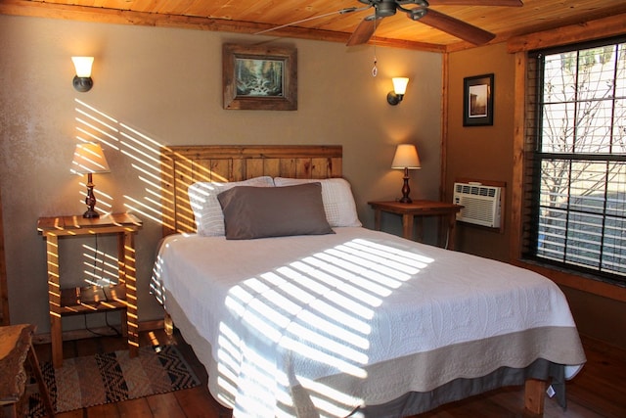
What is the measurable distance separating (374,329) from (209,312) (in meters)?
0.81

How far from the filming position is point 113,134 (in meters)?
3.87

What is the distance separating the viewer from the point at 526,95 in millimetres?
4258

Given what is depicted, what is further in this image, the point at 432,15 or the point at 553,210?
the point at 553,210

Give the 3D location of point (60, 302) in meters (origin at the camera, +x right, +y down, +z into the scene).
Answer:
(-1.51, 0.56, 3.38)

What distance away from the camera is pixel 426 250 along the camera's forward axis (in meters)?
3.32

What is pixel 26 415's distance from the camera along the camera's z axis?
2.75m

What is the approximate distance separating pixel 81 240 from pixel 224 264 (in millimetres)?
1382

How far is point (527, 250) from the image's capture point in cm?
440

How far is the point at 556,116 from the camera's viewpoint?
4129 mm

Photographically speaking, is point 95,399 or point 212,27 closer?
point 95,399

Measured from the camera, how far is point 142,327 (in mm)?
4035

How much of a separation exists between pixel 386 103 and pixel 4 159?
9.60ft

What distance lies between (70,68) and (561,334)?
3317mm

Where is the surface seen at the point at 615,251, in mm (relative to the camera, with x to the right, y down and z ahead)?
(1987, 276, 3713)

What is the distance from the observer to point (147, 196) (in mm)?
3992

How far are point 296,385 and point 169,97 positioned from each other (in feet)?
8.63

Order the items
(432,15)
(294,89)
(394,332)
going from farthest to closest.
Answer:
(294,89) → (432,15) → (394,332)

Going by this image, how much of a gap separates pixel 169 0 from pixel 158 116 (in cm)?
82

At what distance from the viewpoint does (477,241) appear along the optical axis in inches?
191

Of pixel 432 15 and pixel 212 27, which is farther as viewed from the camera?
pixel 212 27

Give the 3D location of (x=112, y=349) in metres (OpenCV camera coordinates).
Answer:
(-1.29, 0.91, 3.65)

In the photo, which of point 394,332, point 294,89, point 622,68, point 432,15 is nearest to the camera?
point 394,332
